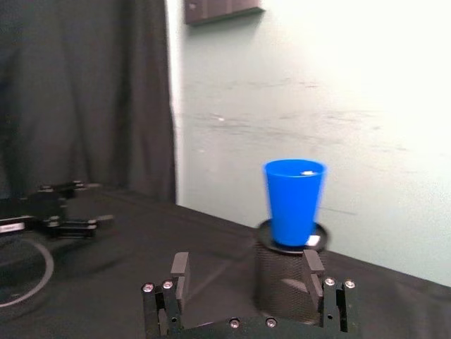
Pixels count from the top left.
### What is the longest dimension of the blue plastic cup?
About 9.6 cm

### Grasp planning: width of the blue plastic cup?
About 4.8 cm

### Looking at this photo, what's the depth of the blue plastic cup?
About 26.4 cm

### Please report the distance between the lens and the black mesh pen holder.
About 30.2 cm

